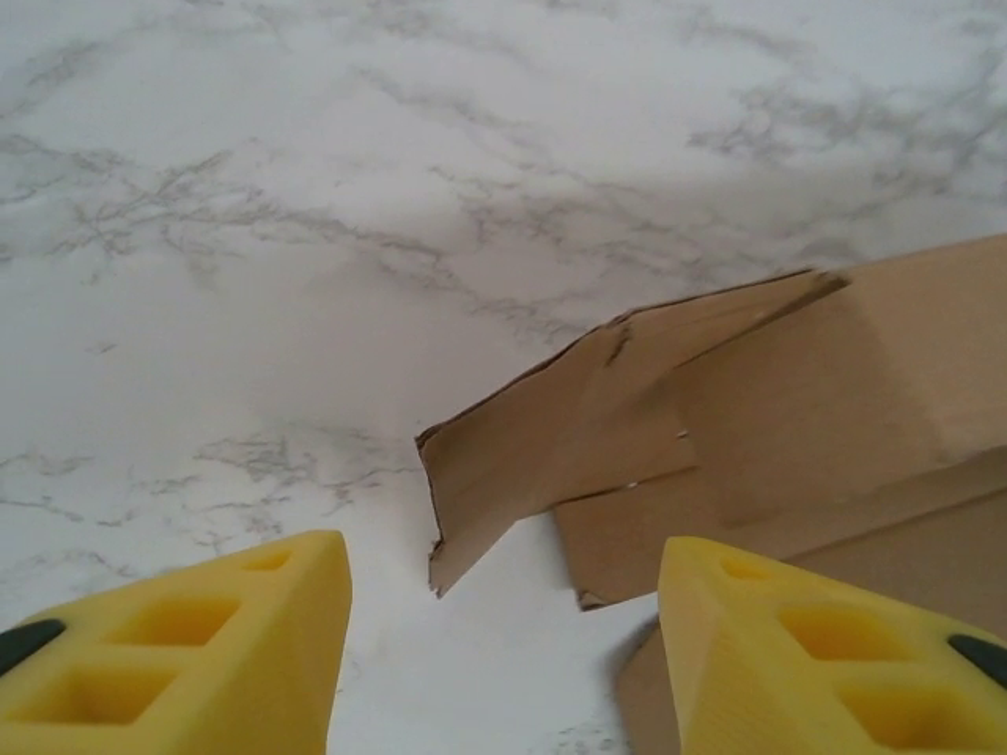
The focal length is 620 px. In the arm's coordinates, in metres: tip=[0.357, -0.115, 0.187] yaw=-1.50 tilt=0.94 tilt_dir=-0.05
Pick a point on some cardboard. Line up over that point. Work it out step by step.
Cardboard: pixel (941, 562)
Going straight down, the gripper lands at: (441, 612)
Gap right in the picture ~ 0.233 m
Gap up in the picture ~ 0.026 m
Picture right, in the arm's axes = (cos(yaw), sin(yaw)) = (cos(-1.50), sin(-1.50)) = (0.071, -0.997)
Picture up, in the arm's axes = (-sin(yaw), cos(yaw)) = (0.997, 0.071)
Move = gap right * picture right + gap up * picture up = 0.233 * (0.071, -0.997) + 0.026 * (0.997, 0.071) = (0.042, -0.230) m
New position = tip + move = (0.357, -0.115) + (0.042, -0.230) = (0.399, -0.345) m
Length of the move = sqrt(0.042**2 + (-0.230)**2) = 0.234 m
Lined up before the move (within 0.02 m)? 0.234 >= 0.02, so no
